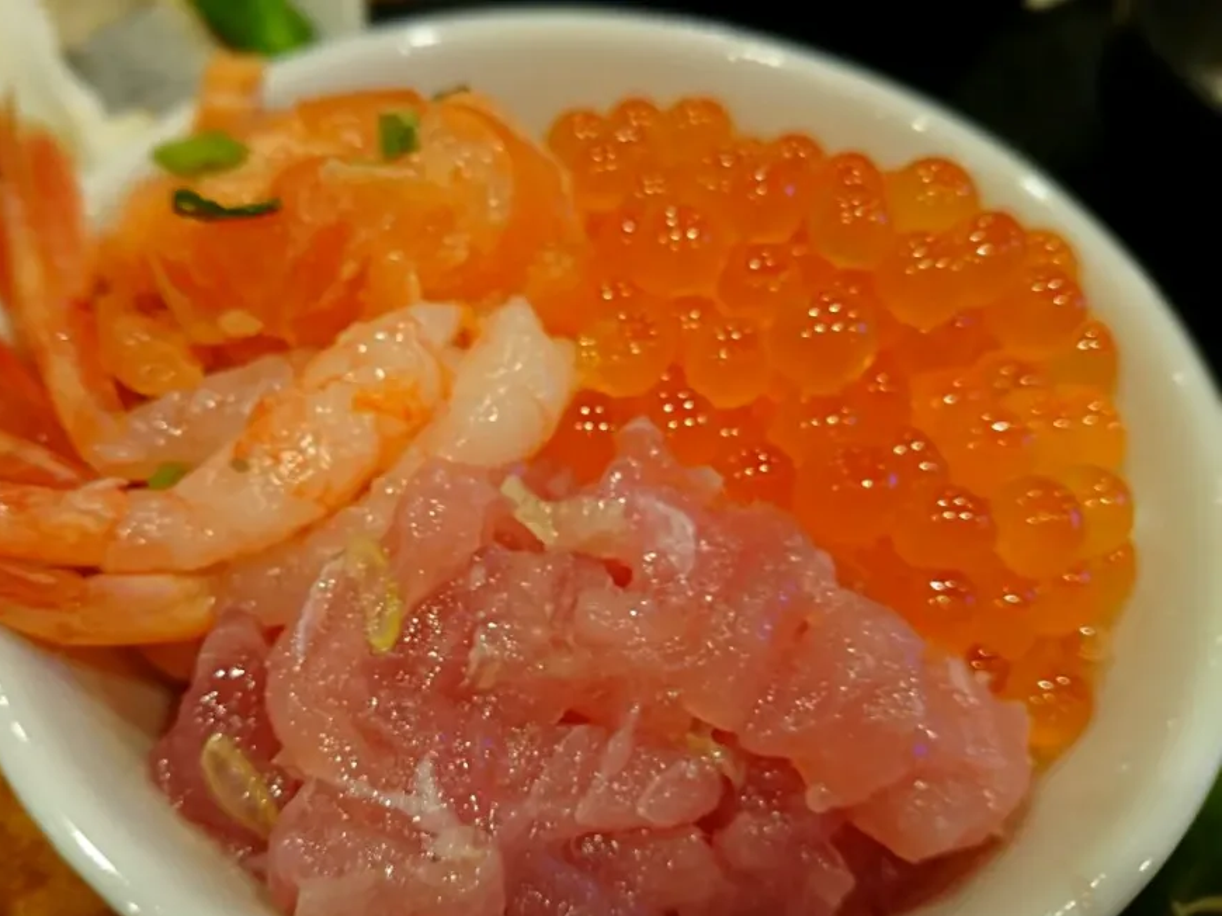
**what is distance of the green garnish at pixel (218, 210) to the camera
(in meters) No need to be exact.**
0.16 m

**Between the raw shrimp at pixel (462, 432) and the orange fish roe cluster at pixel (860, 378), what's the distance (meters)? No need to be exact.**
0.03 m

**Please tell me the depth of the surface at (228, 224) as seen from the camera. (in meters) No need to be exact.**
0.16 m

**What depth does the camera see the orange fish roe cluster at pixel (860, 378) at (meters)? No need to be exact.**
0.15 m

**Tell me the distance between the camera and the pink shrimp tail at pixel (52, 274). (in meters) No need to be exact.**
0.16 m

**Find the real distance, not the image one, between the pink shrimp tail at pixel (52, 274) and the surface at (162, 596). (in meters) No need to be exact.**
0.03 m

**How far away does the surface at (162, 596) sit from the point where this was shot (meters)? No need to be exact.**
0.14 m

